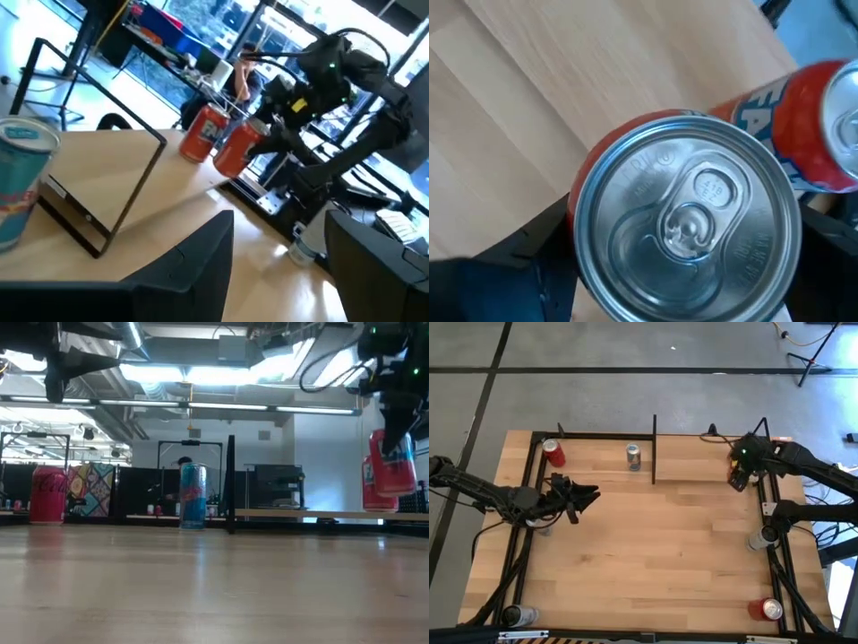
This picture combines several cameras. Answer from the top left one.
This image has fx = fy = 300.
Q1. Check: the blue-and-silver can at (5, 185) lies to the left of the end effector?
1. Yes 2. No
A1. 1

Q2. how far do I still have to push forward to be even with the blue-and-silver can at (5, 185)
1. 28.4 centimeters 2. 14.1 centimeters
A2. 2

